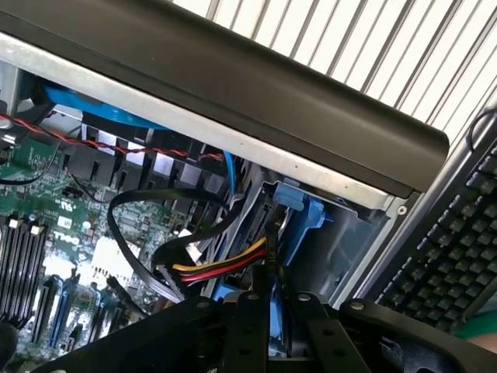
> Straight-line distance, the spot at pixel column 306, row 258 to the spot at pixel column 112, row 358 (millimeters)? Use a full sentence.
From the spot at pixel column 306, row 258 to the spot at pixel column 112, row 358 it is 182 millimetres.
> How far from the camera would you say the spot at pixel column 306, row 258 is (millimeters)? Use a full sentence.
In this image, the depth of the spot at pixel column 306, row 258 is roughly 239 millimetres.
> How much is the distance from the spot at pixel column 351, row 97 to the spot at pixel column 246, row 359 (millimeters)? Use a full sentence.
The distance separating the spot at pixel column 351, row 97 and the spot at pixel column 246, row 359 is roughly 118 millimetres.
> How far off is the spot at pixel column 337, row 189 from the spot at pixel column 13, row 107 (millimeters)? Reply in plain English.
Straight-line distance, the spot at pixel column 13, row 107 to the spot at pixel column 337, row 189: 156 millimetres.
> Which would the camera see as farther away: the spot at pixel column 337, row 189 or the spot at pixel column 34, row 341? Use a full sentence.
Of the spot at pixel column 337, row 189 and the spot at pixel column 34, row 341, the one with the larger depth is the spot at pixel column 34, row 341.
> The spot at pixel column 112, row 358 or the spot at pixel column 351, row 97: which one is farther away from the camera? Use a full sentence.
Given the spot at pixel column 112, row 358 and the spot at pixel column 351, row 97, the farther one from the lens is the spot at pixel column 351, row 97.
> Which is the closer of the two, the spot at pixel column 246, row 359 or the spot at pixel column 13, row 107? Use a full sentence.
Between the spot at pixel column 246, row 359 and the spot at pixel column 13, row 107, the one that comes first in depth is the spot at pixel column 246, row 359.
